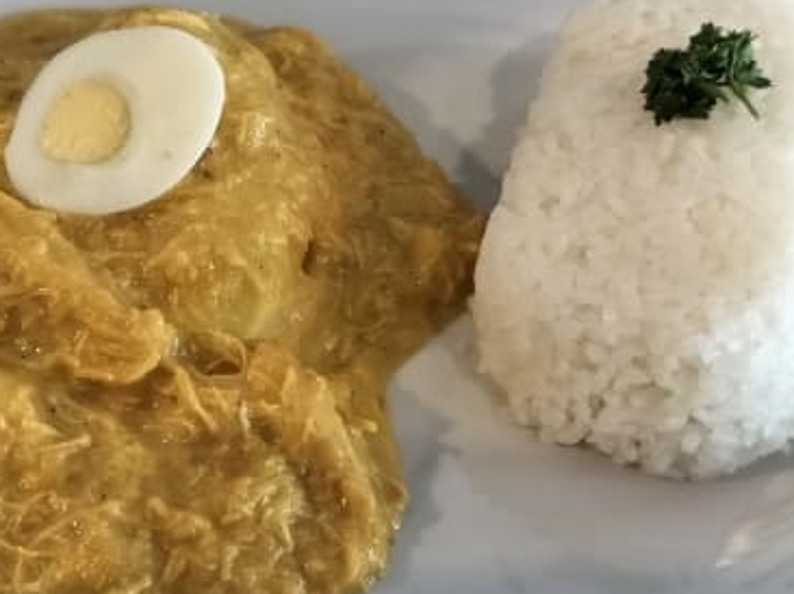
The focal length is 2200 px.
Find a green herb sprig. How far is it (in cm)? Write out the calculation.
Position in the image: (703, 74)
Endpoints: (647, 98), (753, 55)
Apparent size = √((753 − 647)² + (98 − 55)²) = 114 px
Real size ≈ 2.5 cm
Depth = focal length × real size / apparent size = 2200 × 2.5 / 114 = 48.2 cm
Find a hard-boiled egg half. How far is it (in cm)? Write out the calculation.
Position in the image: (116, 120)
Endpoints: (14, 187), (215, 55)
Apparent size = √((215 − 14)² + (187 − 55)²) = 240 px
Real size ≈ 5.3 cm
Depth = focal length × real size / apparent size = 2200 × 5.3 / 240 = 48.6 cm
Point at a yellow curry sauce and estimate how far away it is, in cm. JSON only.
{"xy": [77, 341], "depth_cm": 45.8}
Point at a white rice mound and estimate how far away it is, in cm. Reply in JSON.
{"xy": [671, 235], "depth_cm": 46.4}
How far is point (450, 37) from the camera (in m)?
0.55
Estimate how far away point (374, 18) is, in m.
0.56
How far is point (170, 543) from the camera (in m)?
0.43
